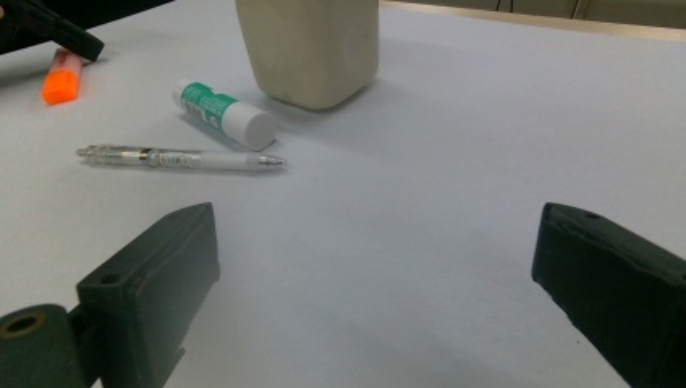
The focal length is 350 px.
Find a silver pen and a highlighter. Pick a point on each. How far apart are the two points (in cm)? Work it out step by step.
Silver pen: pixel (105, 154), depth ≈ 22.9 cm
Highlighter: pixel (60, 86), depth ≈ 31.0 cm
Gap in the image plane ≈ 11.8 cm
Depth gap = 31.0 − 22.9 = 8.1 cm
Total distance = √(gap in the image plane² + depth gap²) = √(11.8² + 8.1²) = 14.3 cm
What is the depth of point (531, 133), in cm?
21.9
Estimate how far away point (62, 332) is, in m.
0.053
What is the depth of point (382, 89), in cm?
27.7
